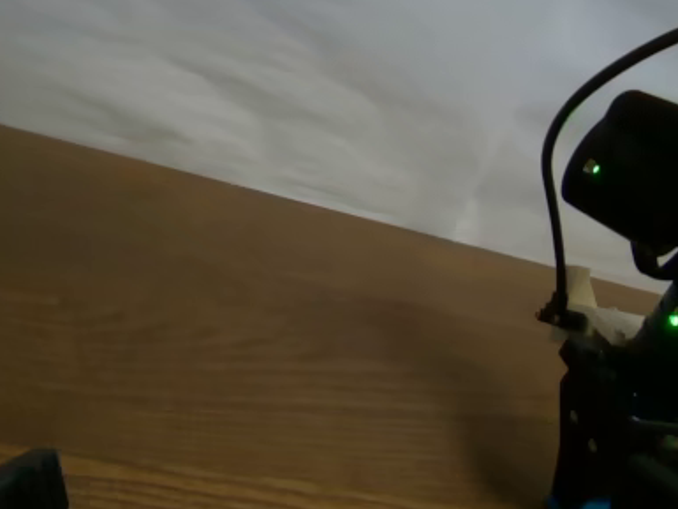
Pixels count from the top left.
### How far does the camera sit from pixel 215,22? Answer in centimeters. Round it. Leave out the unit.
54

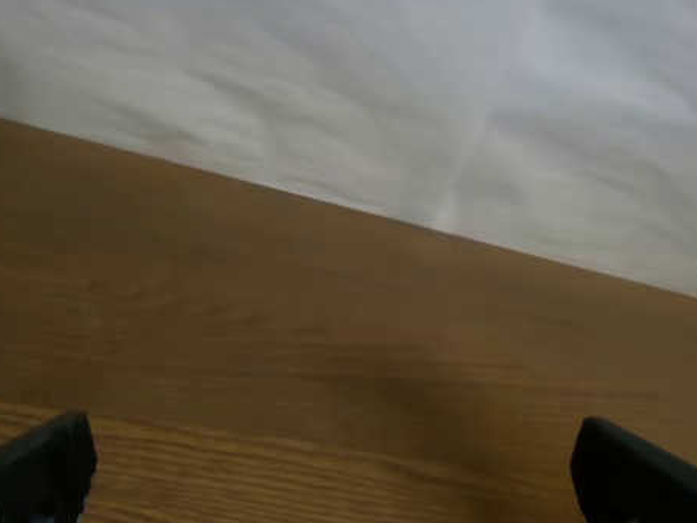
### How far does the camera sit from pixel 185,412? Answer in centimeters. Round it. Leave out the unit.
30

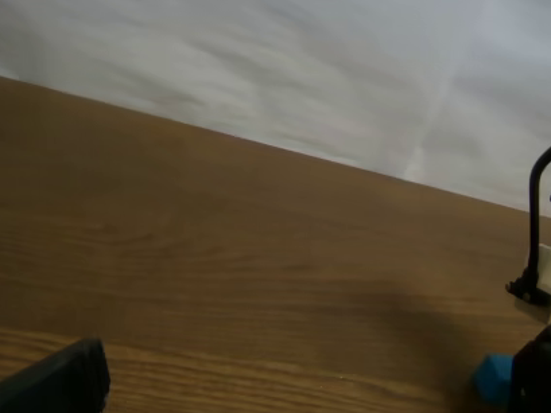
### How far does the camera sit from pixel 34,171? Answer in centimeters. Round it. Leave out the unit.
43

